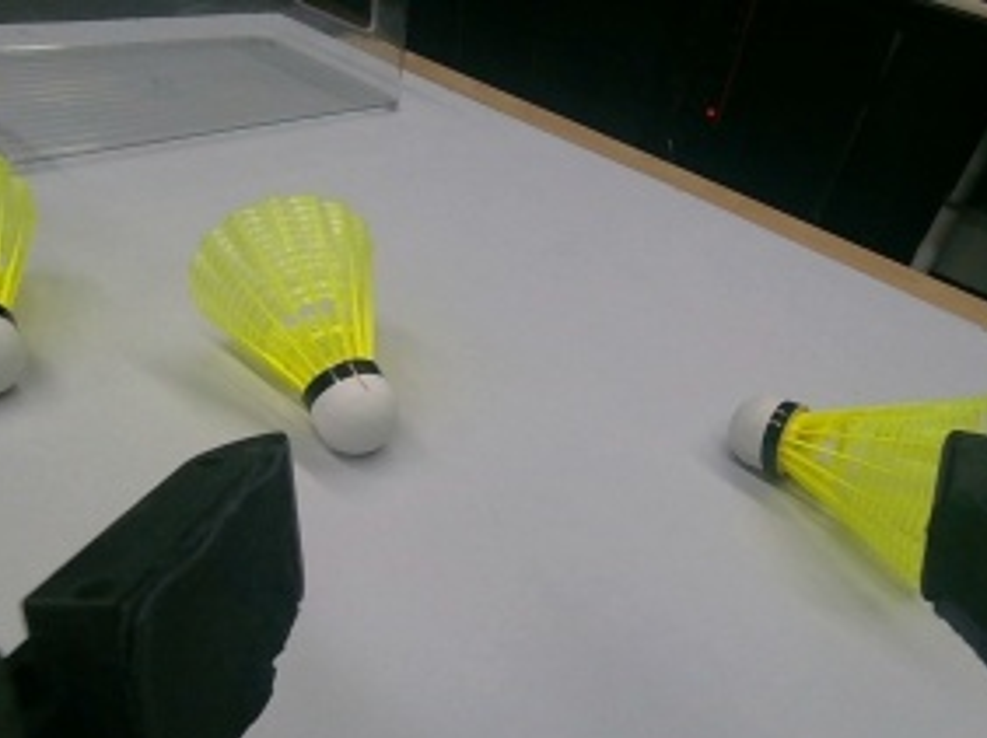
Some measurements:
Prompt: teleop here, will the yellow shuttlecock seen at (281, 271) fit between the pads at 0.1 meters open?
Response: Yes

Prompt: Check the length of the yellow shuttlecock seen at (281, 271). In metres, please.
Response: Measured along its longest side, the yellow shuttlecock seen at (281, 271) is about 0.068 meters.

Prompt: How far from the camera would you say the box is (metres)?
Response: Along the camera's viewing axis, the box is 0.339 meters out.

